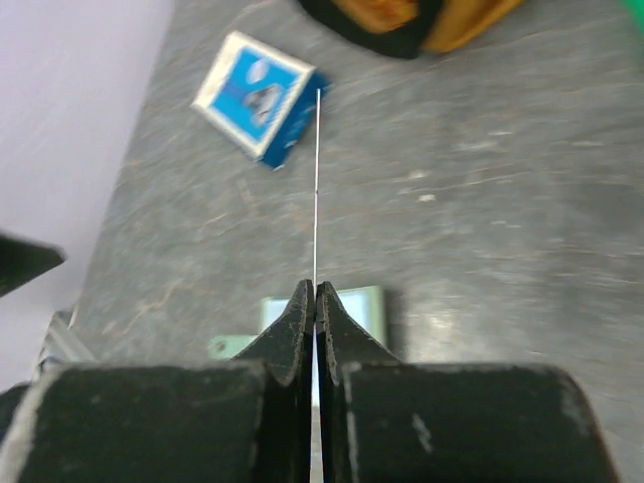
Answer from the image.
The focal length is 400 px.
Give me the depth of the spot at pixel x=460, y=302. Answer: 308 millimeters
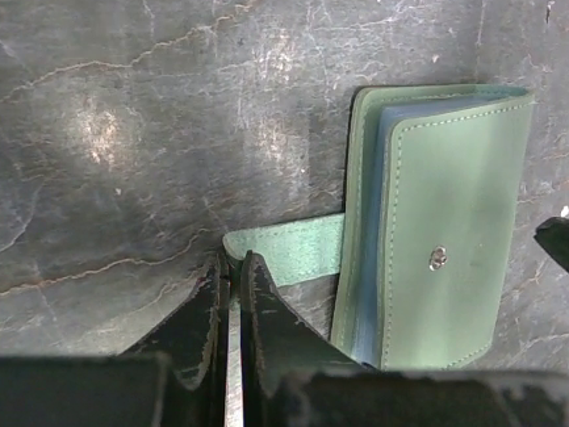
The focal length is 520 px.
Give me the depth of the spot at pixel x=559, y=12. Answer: 212 millimeters
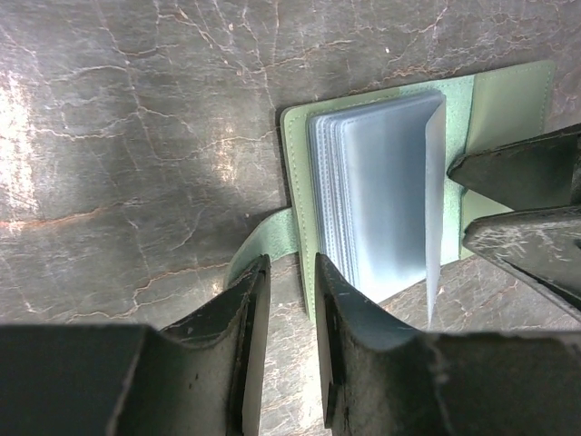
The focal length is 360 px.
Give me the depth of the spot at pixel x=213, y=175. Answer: 135 millimeters
